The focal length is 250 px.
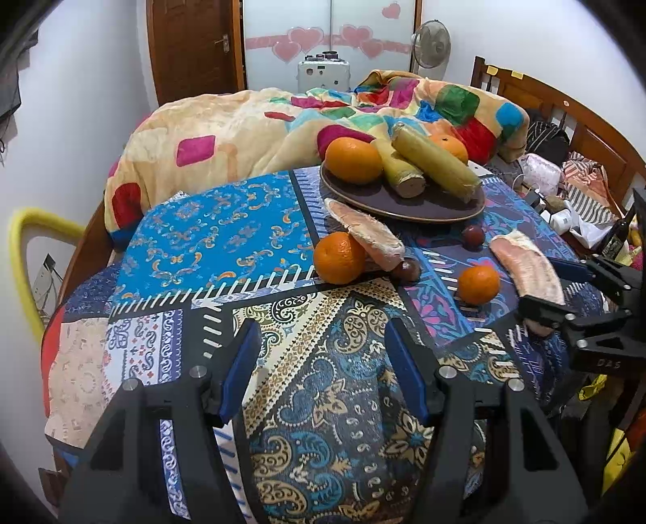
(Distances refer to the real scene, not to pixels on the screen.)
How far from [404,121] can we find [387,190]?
0.459 metres

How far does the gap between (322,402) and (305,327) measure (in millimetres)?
51

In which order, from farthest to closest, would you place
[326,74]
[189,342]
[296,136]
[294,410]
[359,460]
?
[326,74] > [296,136] > [189,342] > [294,410] > [359,460]

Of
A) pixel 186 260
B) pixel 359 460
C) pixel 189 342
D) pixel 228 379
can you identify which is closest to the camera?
pixel 228 379

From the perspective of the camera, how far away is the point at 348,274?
0.164m

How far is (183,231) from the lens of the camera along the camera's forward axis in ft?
0.750

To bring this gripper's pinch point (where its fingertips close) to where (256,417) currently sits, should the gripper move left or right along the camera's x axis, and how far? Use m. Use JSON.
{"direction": "left", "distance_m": 0.037}

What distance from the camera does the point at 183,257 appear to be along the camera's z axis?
0.203 meters

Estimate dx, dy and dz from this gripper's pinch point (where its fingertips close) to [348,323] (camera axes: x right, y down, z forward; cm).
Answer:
(1.6, 0.6, 2.7)

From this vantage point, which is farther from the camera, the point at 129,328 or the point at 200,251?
the point at 200,251

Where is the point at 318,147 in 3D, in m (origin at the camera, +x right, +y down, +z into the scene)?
(-0.010, -0.215, 0.443)

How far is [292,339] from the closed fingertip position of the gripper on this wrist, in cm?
3.1

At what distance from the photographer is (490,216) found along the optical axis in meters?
0.240

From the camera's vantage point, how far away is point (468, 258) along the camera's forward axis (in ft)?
0.634

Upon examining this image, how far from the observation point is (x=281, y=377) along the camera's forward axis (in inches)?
5.19

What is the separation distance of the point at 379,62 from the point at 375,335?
2272mm

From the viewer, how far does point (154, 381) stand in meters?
0.121

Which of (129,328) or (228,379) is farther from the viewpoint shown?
(129,328)

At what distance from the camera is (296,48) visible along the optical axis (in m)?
1.386

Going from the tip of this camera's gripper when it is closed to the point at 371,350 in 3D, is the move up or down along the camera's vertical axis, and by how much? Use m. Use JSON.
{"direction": "down", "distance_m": 0.021}

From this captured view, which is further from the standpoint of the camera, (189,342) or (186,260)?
(186,260)

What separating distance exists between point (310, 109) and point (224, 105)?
34.9 centimetres

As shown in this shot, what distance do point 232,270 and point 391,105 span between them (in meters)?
0.937

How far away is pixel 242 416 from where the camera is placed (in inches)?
4.45

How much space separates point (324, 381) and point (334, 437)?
0.035 meters

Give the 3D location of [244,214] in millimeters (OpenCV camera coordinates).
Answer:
(-81, -46, 242)

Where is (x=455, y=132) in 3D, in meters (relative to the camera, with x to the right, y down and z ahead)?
(0.367, -0.355, 0.554)
